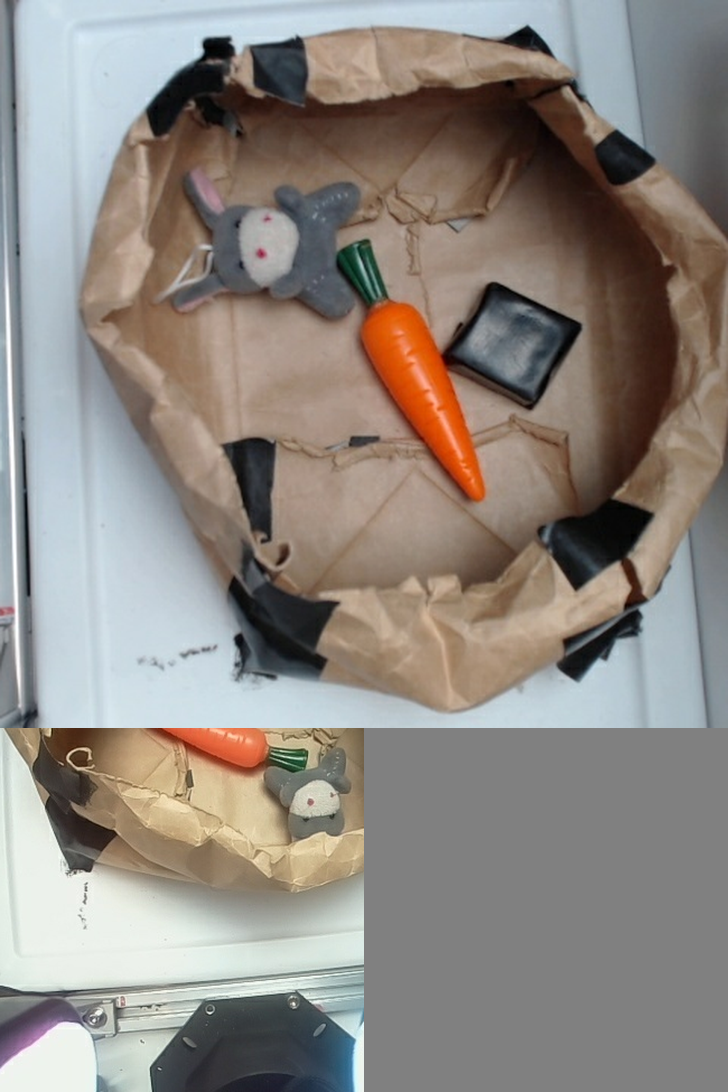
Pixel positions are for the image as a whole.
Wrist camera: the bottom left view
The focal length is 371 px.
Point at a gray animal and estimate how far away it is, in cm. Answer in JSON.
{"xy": [317, 792], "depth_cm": 23.8}
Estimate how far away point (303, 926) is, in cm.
28.5
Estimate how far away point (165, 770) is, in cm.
28.3
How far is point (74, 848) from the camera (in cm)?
28.1
